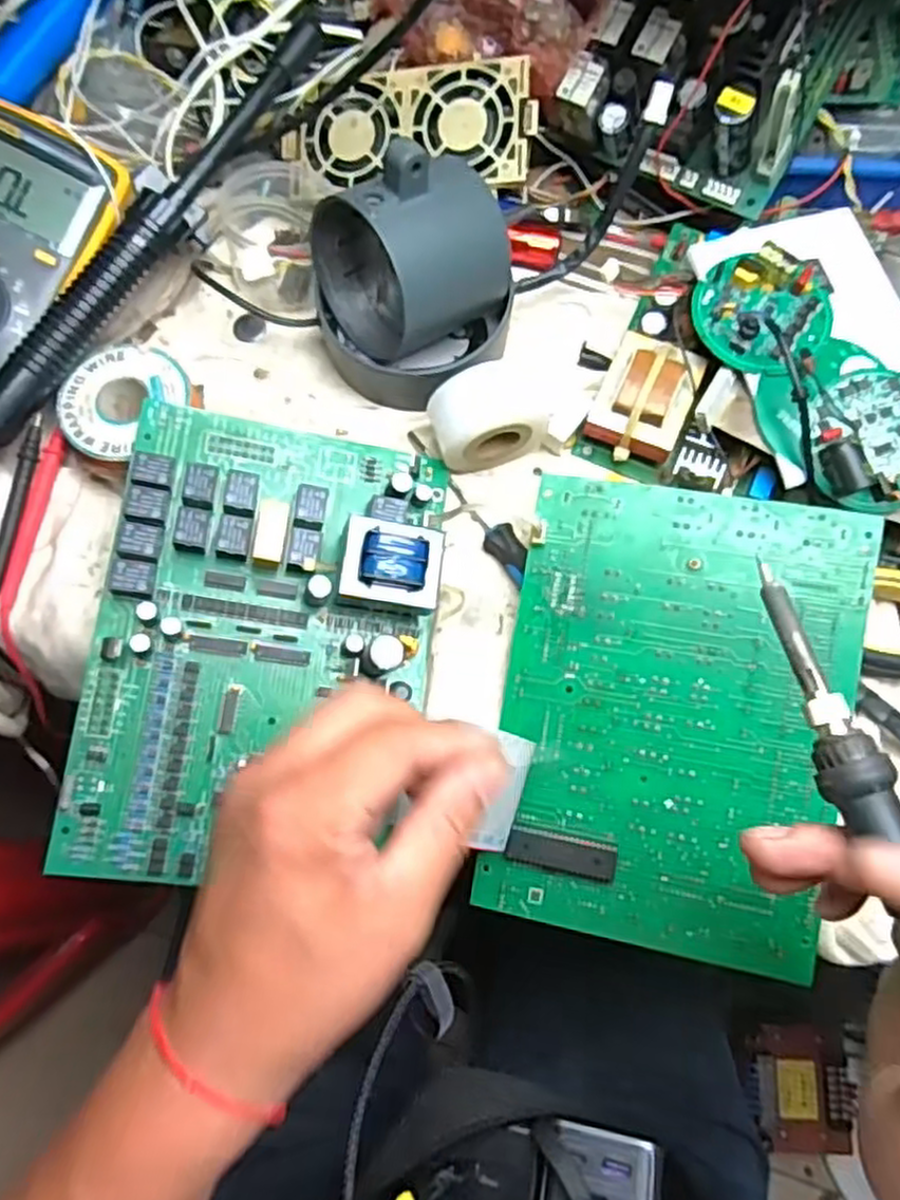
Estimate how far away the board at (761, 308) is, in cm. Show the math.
Edges: (690, 310), (833, 311)
Actual size ≈ 7.4 cm
Size in pixels = √((833 − 690)² + (311 − 310)²) = 143 px
Focal length ≈ 780 px
Distance = focal length × actual size / size in pixels = 780 × 7.4 / 143 = 40.4 cm
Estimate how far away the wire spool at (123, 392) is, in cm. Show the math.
Edges: (69, 446), (173, 358)
Actual size ≈ 7.2 cm
Size in pixels = √((173 − 69)² + (446 − 358)²) = 136 px
Distance = focal length × actual size / size in pixels = 780 × 7.2 / 136 = 41.3 cm
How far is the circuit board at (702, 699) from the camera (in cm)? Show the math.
Edges: (712, 494), (641, 947)
Actual size ≈ 21.8 cm
Size in pixels = √((712 − 641)² + (947 − 494)²) = 459 px
Distance = focal length × actual size / size in pixels = 780 × 21.8 / 459 = 37.0 cm
